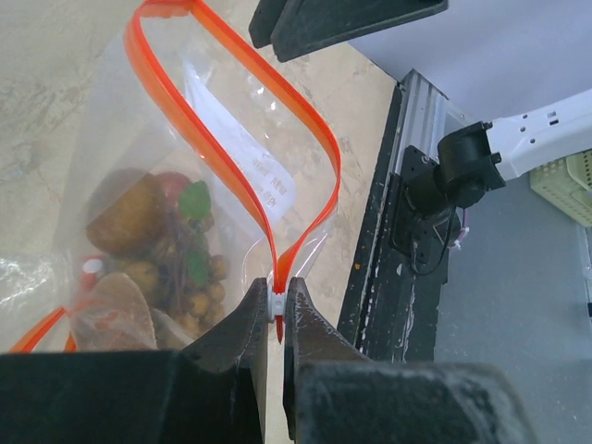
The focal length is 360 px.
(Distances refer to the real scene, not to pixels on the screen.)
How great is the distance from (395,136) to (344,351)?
62.1 centimetres

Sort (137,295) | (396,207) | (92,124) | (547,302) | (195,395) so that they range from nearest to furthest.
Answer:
(195,395)
(137,295)
(92,124)
(396,207)
(547,302)

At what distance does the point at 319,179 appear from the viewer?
1.614ft

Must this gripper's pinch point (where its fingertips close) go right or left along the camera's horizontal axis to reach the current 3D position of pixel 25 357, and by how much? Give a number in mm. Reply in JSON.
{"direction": "left", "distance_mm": 18}

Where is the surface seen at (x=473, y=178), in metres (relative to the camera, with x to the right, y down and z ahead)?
(0.214, -0.057, 0.443)

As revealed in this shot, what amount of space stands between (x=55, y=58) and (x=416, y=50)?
0.576 meters

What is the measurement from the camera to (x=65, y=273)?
30.7cm

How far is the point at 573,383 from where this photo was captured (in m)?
0.601

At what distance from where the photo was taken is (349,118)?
568 millimetres

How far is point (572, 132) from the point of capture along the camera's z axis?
0.373m

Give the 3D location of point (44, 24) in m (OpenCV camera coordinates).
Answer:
(-0.270, -0.212, 0.376)

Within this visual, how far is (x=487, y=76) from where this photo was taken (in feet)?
2.192

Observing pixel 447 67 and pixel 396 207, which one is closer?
pixel 396 207

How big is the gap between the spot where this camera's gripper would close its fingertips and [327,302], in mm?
293

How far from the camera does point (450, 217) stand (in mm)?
567

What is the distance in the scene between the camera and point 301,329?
0.090m

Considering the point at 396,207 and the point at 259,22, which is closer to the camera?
the point at 259,22

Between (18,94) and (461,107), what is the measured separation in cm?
73.2

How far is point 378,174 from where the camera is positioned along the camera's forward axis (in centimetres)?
55.6

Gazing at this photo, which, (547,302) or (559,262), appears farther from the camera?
(559,262)

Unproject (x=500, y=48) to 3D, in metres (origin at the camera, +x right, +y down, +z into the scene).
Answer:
(0.350, -0.308, 0.621)

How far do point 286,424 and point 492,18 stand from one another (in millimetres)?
672

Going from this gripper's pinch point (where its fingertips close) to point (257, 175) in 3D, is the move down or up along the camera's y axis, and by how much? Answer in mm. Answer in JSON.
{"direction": "up", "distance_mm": 56}

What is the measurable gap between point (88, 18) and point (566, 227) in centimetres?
94.1

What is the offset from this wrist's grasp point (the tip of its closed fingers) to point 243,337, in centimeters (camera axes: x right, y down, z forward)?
(-0.5, 0.2, -6.2)

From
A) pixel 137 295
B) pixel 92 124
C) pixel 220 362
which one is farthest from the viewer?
pixel 92 124

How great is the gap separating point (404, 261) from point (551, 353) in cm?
33.6
